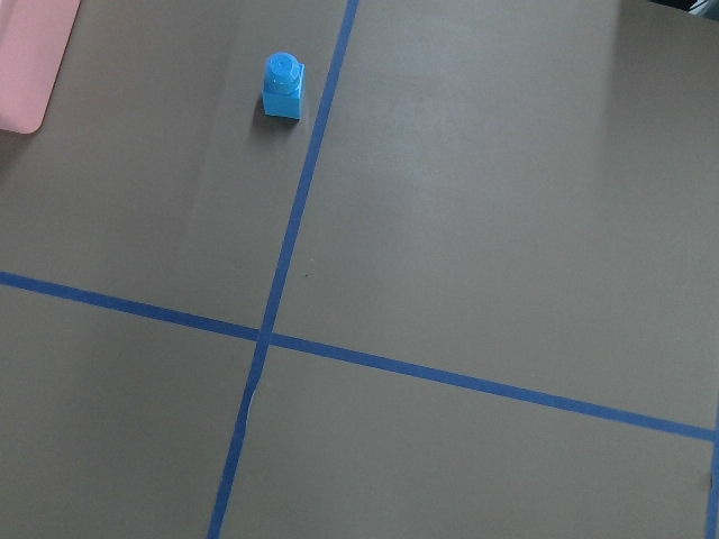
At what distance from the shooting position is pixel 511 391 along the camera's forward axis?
437mm

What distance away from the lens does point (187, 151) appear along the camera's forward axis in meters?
0.441

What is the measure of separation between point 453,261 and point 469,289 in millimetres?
28

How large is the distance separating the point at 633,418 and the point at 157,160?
460 millimetres

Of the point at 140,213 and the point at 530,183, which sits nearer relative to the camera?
the point at 140,213

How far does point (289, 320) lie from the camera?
427mm

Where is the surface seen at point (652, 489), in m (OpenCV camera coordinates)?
(0.245, 0.186, 0.435)

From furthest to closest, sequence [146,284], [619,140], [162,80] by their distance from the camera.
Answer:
[619,140], [162,80], [146,284]

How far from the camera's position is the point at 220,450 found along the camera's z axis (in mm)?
406

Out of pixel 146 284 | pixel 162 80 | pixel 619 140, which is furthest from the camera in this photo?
pixel 619 140

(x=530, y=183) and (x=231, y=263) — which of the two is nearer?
(x=231, y=263)

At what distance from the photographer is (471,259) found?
17.77 inches

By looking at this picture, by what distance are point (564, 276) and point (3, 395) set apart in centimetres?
46.5

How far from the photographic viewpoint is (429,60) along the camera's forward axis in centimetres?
47.9

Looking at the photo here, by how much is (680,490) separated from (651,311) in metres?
0.152

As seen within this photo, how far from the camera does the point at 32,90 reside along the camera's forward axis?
403 millimetres

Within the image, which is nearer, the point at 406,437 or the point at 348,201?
the point at 406,437

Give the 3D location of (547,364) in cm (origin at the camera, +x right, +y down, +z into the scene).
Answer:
(15.9, 8.2, 44.4)

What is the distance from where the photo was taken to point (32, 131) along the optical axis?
1.393ft

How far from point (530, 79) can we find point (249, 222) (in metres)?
0.292

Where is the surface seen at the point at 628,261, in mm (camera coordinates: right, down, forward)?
(240, -6, 466)

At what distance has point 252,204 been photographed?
44.0 centimetres

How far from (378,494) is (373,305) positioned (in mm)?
150
